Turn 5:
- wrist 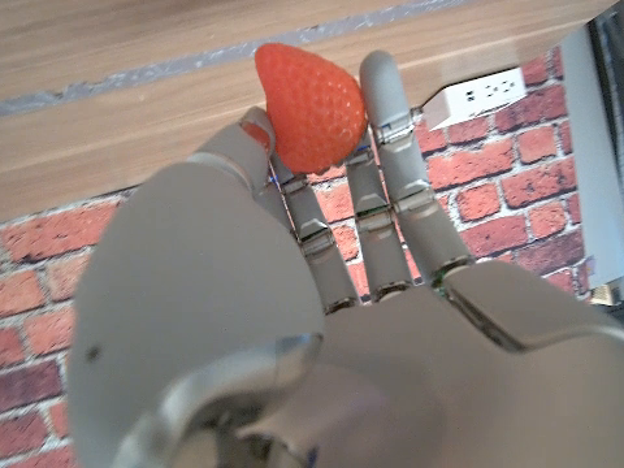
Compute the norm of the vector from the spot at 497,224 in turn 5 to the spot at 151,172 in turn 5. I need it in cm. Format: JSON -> {"value_cm": 63.8}
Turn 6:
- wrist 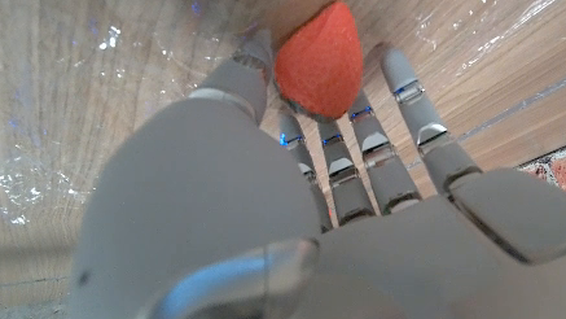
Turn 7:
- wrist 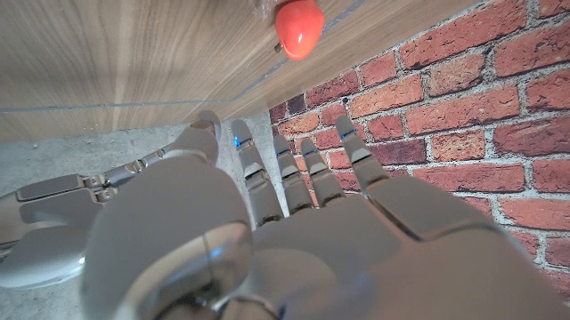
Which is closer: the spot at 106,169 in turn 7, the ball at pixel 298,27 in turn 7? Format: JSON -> {"value": "ball at pixel 298,27 in turn 7"}
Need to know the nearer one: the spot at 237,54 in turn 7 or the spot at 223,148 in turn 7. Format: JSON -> {"value": "spot at 237,54 in turn 7"}
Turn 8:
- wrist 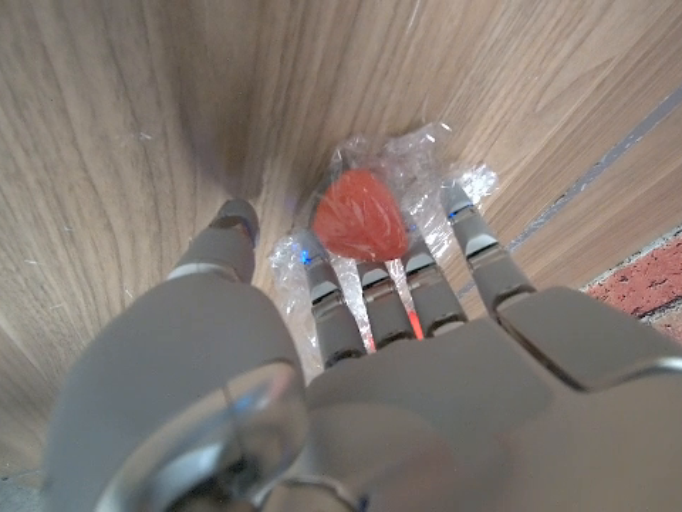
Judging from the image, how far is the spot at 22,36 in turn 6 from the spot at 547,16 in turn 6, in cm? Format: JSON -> {"value_cm": 26.2}
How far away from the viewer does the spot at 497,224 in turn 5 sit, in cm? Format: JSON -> {"value_cm": 58.6}
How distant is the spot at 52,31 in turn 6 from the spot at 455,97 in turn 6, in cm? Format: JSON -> {"value_cm": 24.7}
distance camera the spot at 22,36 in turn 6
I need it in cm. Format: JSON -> {"value_cm": 12.8}
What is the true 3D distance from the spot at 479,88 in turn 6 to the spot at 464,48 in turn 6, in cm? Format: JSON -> {"value_cm": 6.4}
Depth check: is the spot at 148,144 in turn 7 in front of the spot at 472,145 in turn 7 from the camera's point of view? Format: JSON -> {"value": false}
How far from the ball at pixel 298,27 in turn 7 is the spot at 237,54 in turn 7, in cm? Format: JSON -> {"value_cm": 13.9}
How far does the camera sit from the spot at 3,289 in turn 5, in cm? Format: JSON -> {"value_cm": 45.3}
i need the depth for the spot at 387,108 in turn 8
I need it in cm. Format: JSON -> {"value_cm": 14.2}
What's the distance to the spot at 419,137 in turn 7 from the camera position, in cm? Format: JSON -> {"value_cm": 48.2}
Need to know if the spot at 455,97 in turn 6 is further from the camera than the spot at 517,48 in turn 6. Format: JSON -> {"value": true}
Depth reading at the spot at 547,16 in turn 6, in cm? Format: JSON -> {"value_cm": 15.1}
